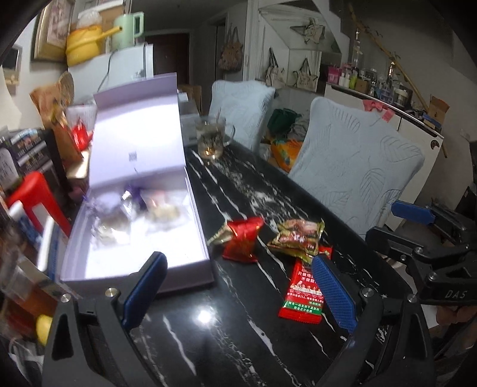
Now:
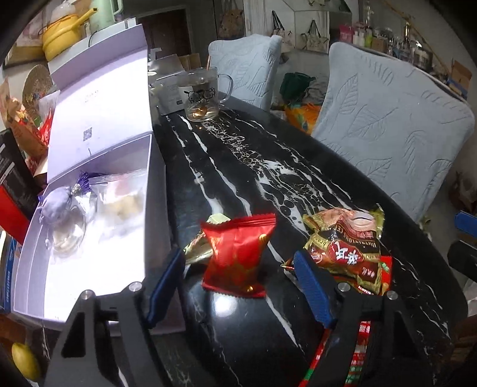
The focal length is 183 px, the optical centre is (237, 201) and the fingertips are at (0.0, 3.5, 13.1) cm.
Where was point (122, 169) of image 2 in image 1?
[160, 187]
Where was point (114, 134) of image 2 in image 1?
[157, 161]
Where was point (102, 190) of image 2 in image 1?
[153, 199]
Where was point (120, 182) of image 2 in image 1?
[165, 196]
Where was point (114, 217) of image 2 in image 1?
[158, 218]
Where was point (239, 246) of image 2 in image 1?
[247, 232]
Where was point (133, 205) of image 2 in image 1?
[173, 212]
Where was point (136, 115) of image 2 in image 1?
[173, 151]
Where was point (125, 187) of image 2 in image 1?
[168, 200]
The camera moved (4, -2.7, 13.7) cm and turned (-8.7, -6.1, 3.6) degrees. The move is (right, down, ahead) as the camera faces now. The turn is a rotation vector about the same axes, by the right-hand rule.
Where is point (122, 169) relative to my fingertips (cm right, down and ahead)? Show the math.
Match in image 1: (160, 187)
Lens distortion: too large to triangulate
Depth by eye: about 22.9 cm
Right of the camera: about -17.1 cm
Down from the camera: about -4.7 cm
Offset = (right, down, depth) - fingertips = (-17.1, -4.7, 22.9) - (0.0, 3.5, 13.1) = (-17.1, -8.2, 9.8) cm
Between the fingers? no
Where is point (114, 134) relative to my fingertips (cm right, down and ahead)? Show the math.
Match in image 1: (157, 161)
Lens distortion: too large to triangulate
Depth by eye: about 20.4 cm
Right of the camera: about -17.4 cm
Down from the camera: about -9.5 cm
Offset = (right, down, depth) - fingertips = (-17.4, -9.5, 20.4) - (0.0, 3.5, 13.1) = (-17.4, -13.0, 7.3) cm
Between the fingers? no
